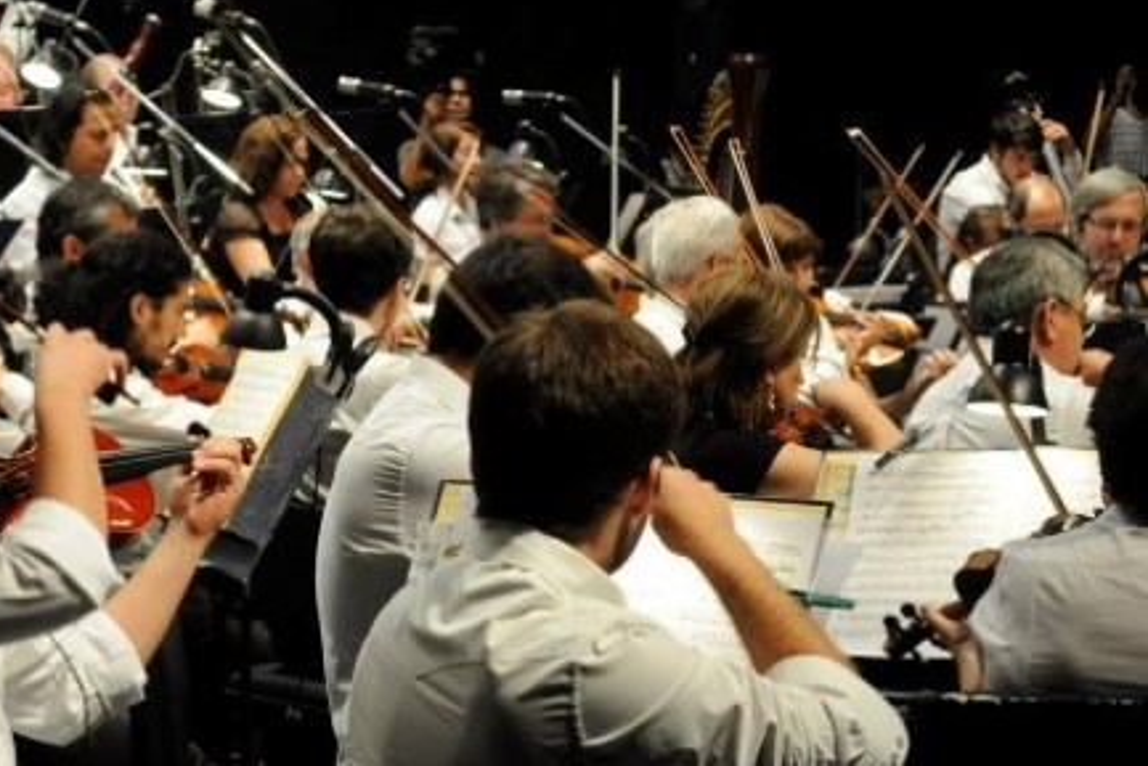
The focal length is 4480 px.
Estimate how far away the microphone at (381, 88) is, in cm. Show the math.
Edge pixels: (335, 84), (416, 98)
Physical size parallel to the image plane ~ 27.1 cm
Size in the image = sqrt((416 - 335)**2 + (98 - 84)**2) = 82 px
Depth = focal length * physical size / size in the image = 4480 * 27.1 / 82 = 1480.6 cm
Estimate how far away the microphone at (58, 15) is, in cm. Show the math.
Edge pixels: (22, 5), (88, 28)
Physical size parallel to the image plane ~ 27.6 cm
Size in the image = sqrt((88 - 22)**2 + (28 - 5)**2) = 70 px
Depth = focal length * physical size / size in the image = 4480 * 27.6 / 70 = 1766.4 cm
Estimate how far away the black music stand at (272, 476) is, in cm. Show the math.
Edge pixels: (324, 369), (223, 574)
Physical size parallel to the image plane ~ 33.7 cm
Size in the image = sqrt((324 - 223)**2 + (574 - 369)**2) = 229 px
Depth = focal length * physical size / size in the image = 4480 * 33.7 / 229 = 659.3 cm
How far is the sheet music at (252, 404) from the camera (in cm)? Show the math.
Edge pixels: (291, 346), (240, 438)
Physical size parallel to the image plane ~ 19.3 cm
Size in the image = sqrt((291 - 240)**2 + (438 - 346)**2) = 105 px
Depth = focal length * physical size / size in the image = 4480 * 19.3 / 105 = 823.5 cm
